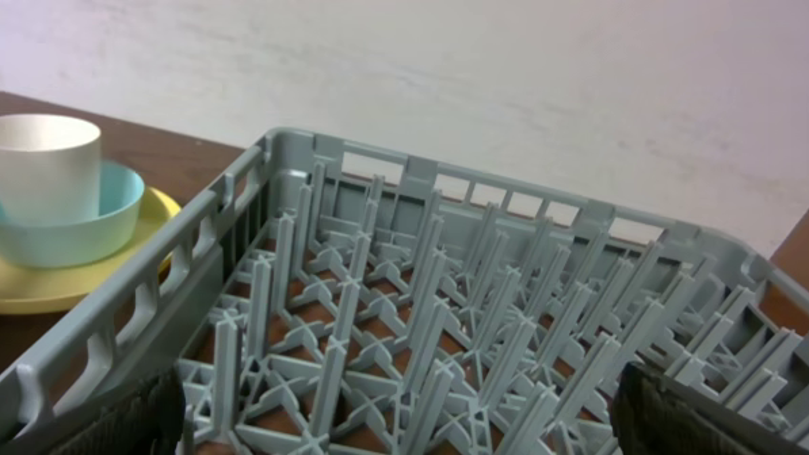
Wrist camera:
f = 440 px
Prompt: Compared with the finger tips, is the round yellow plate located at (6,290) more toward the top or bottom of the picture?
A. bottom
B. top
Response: B

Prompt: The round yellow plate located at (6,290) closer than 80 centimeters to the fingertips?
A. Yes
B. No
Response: A

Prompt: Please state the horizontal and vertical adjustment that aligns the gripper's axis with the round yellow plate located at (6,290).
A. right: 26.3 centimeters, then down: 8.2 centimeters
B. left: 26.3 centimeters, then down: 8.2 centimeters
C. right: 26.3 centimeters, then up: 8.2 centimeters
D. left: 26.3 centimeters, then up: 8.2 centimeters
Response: B

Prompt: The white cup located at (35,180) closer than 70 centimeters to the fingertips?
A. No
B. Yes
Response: B

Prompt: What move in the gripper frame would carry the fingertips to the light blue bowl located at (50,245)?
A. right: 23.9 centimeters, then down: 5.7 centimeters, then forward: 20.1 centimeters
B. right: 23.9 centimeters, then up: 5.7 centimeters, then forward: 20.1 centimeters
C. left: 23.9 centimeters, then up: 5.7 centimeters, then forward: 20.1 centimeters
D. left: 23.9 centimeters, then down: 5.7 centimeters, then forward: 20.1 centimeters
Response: D

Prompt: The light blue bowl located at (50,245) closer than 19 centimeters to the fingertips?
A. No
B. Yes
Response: A

